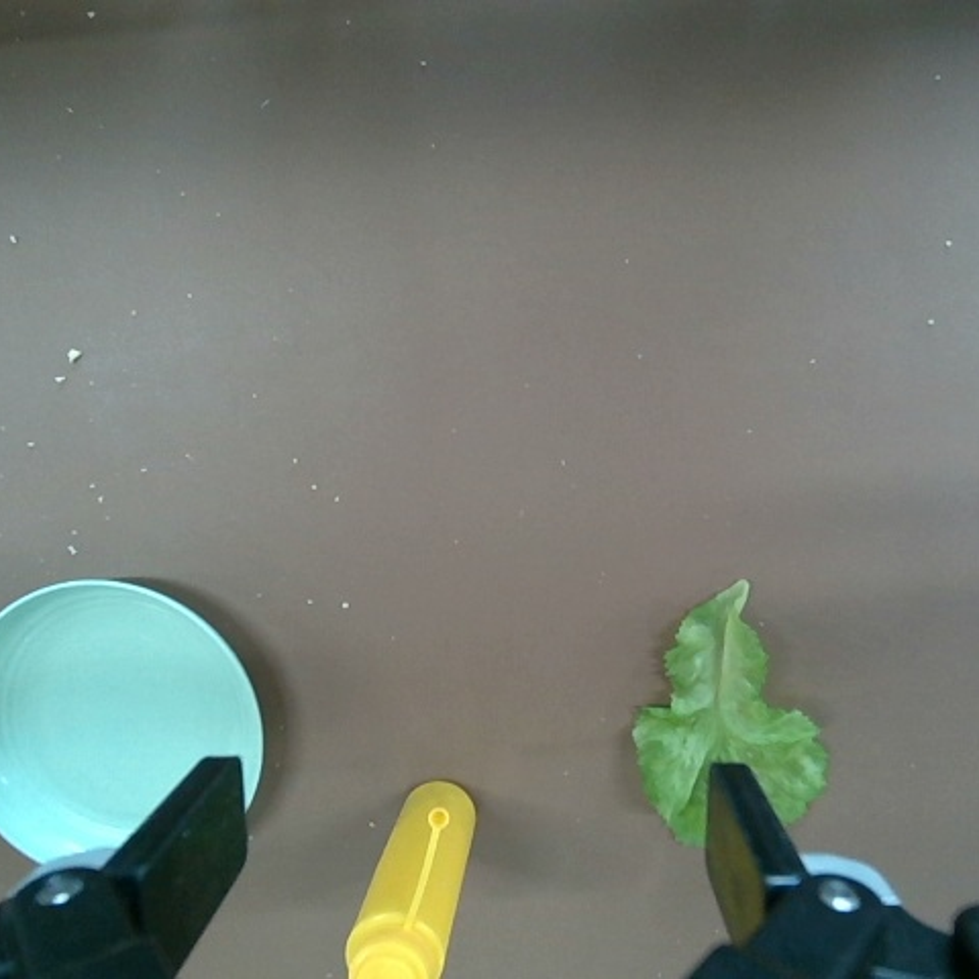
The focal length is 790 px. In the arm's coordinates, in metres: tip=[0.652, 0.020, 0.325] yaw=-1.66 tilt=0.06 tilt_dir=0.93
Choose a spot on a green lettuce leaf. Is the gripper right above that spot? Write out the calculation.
Green lettuce leaf: at (718, 718)
Spot straight below the gripper: (539, 544)
Gap right in the image ≈ 0.109 m
Gap up in the image ≈ -0.108 m
Image right, in the arm's axes = (cos(yaw), sin(yaw)) = (cos(-1.66), sin(-1.66)) = (-0.089, -0.996)
Image up, in the arm's axes = (-sin(yaw), cos(yaw)) = (0.996, -0.089)
Move = gap right · image right + gap up · image up = 0.109 · (-0.089, -0.996) + (-0.108) · (0.996, -0.089) = (-0.117, -0.099) m
Target = tip + move = (0.652, 0.020) + (-0.117, -0.099) = (0.535, -0.079) m
Length of the move = √((-0.117)² + (-0.099)²) = 0.153 m
Lined up (within 0.02 m)? 0.153 ≥ 0.02, so no
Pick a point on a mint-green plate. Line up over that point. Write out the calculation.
Mint-green plate: at (96, 688)
Spot straight below the gripper: (539, 544)
Gap right in the image ≈ -0.286 m
Gap up in the image ≈ -0.090 m
Image right, in the arm's axes = (cos(yaw), sin(yaw)) = (cos(-1.66), sin(-1.66)) = (-0.089, -0.996)
Image up, in the arm's axes = (-sin(yaw), cos(yaw)) = (0.996, -0.089)
Move = gap right · image right + gap up · image up = -0.286 · (-0.089, -0.996) + (-0.090) · (0.996, -0.089) = (-0.064, 0.293) m
Target = tip + move = (0.652, 0.020) + (-0.064, 0.293) = (0.588, 0.313) m
Length of the move = √((-0.064)² + 0.293²) = 0.300 m
Lined up before moving (within 0.02 m)? 0.300 ≥ 0.02, so no
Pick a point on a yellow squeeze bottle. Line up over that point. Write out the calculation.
Yellow squeeze bottle: at (410, 906)
Spot straight below the gripper: (539, 544)
Gap right in the image ≈ -0.061 m
Gap up in the image ≈ -0.158 m
Image right, in the arm's axes = (cos(yaw), sin(yaw)) = (cos(-1.66), sin(-1.66)) = (-0.089, -0.996)
Image up, in the arm's axes = (-sin(yaw), cos(yaw)) = (0.996, -0.089)
Move = gap right · image right + gap up · image up = -0.061 · (-0.089, -0.996) + (-0.158) · (0.996, -0.089) = (-0.152, 0.075) m
Target = tip + move = (0.652, 0.020) + (-0.152, 0.075) = (0.500, 0.095) m
Length of the move = √((-0.152)² + 0.075²) = 0.169 m
Lined up before moving (within 0.02 m)? 0.169 ≥ 0.02, so no
